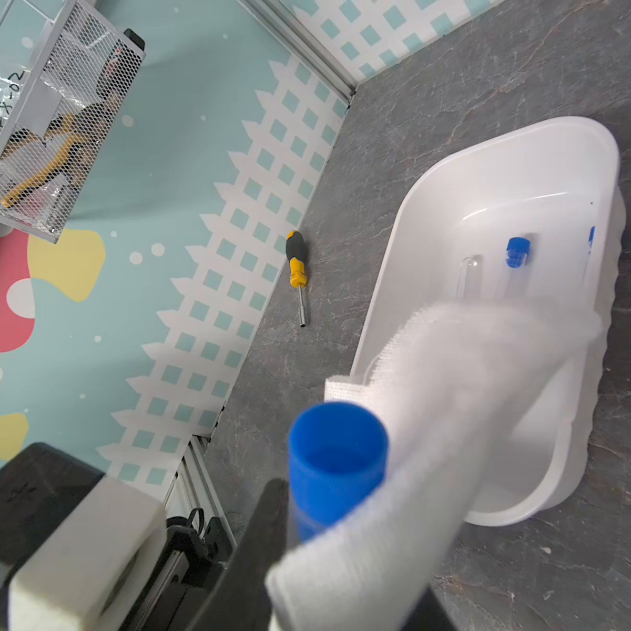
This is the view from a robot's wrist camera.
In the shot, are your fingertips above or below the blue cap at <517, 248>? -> below
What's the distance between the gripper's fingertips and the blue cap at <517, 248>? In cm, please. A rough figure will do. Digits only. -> 26
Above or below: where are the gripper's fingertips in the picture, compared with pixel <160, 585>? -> above
